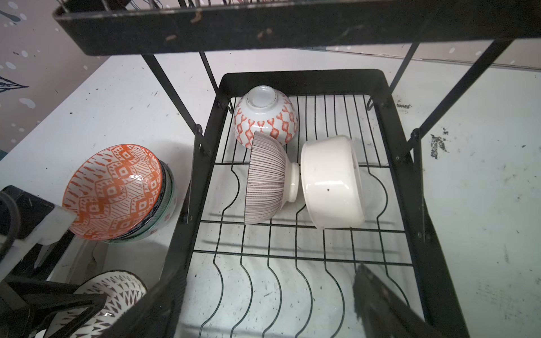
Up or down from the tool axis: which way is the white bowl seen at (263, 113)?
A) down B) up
B
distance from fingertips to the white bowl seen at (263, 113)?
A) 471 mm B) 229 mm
B
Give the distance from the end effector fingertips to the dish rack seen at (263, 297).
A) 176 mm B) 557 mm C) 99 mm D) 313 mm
A
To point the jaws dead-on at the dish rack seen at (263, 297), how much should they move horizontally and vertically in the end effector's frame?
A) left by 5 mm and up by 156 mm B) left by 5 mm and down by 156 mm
B
